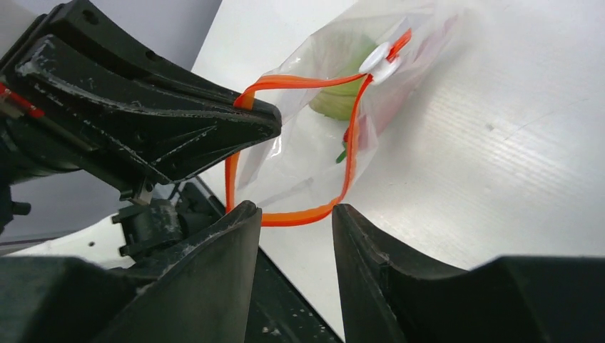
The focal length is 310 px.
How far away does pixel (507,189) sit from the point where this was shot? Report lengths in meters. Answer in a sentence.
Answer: From the lens, pixel (507,189) is about 0.30 meters away.
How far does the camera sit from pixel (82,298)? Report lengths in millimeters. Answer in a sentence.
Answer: Along the camera's viewing axis, pixel (82,298) is 34 millimeters out.
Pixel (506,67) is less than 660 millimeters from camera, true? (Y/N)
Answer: Y
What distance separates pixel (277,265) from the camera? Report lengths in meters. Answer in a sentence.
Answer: In this image, the depth of pixel (277,265) is roughly 0.45 meters.
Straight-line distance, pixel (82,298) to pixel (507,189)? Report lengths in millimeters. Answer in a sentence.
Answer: A string stretched from pixel (82,298) to pixel (507,189) would measure 350 millimeters.
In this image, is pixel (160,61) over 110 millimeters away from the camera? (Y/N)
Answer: Y
